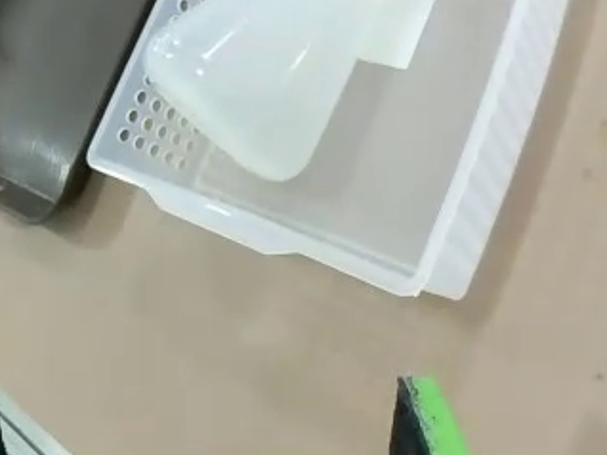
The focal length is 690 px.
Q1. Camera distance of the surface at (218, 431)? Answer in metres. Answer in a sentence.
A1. I'd estimate 0.372 m.

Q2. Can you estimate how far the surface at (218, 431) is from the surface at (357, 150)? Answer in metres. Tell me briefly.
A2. 0.172 m or so.

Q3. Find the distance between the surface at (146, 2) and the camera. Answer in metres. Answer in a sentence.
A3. It's 0.502 m away.

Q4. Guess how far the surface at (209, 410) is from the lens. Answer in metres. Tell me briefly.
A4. Maybe 0.378 m.

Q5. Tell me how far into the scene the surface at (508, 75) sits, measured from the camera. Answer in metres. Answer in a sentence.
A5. It's 0.273 m away.

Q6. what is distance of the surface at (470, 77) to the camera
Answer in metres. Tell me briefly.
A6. Somewhere near 0.353 m.

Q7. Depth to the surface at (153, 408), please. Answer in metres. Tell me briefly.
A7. 0.399 m.

